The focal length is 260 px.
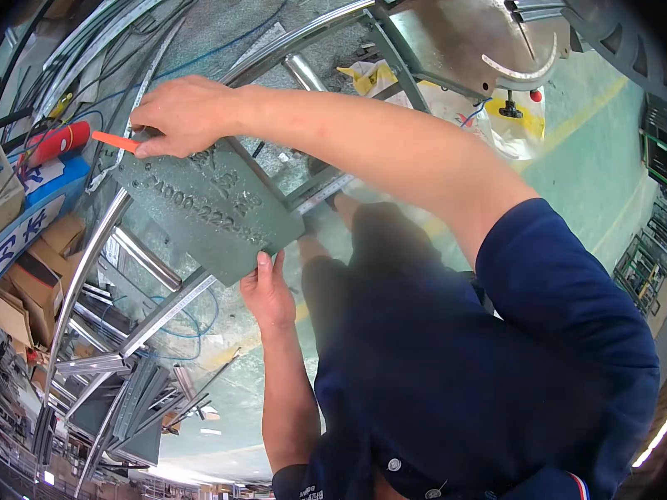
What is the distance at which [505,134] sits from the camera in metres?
0.708

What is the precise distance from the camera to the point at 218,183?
313mm

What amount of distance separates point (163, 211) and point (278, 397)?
1.110ft

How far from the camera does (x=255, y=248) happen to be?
1.227 feet

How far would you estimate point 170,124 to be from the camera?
202 mm

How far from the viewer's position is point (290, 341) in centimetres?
39.2

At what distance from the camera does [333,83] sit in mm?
918

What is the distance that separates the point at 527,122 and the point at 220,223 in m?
0.994

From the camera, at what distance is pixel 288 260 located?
1.371 metres

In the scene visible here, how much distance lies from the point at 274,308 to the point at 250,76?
1.178ft

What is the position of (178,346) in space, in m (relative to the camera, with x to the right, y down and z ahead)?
(-1.094, 0.674, 1.484)

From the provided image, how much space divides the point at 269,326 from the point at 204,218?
193 millimetres

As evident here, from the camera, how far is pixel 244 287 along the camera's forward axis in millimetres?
397

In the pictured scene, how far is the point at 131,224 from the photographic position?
3.371 feet

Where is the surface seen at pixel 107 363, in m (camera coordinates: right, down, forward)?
(-0.720, 0.355, 0.515)

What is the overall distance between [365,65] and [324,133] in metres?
0.971

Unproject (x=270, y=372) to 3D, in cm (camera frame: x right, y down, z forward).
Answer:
(-10.1, 19.9, 37.5)
